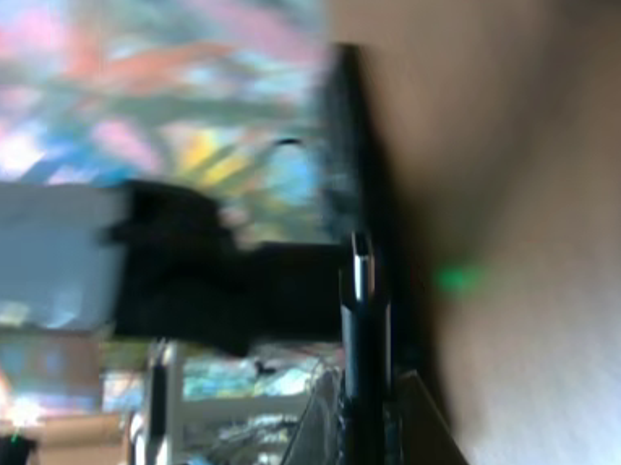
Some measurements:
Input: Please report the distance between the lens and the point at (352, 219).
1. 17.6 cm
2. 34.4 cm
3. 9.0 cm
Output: 2.
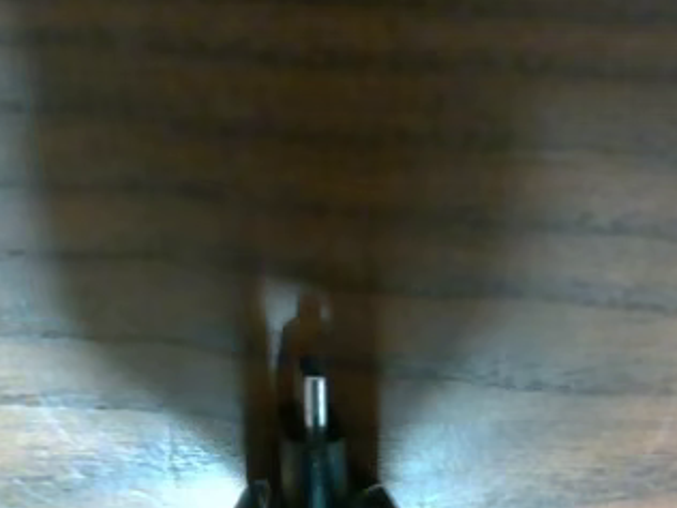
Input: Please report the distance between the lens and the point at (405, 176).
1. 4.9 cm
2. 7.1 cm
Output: 2.
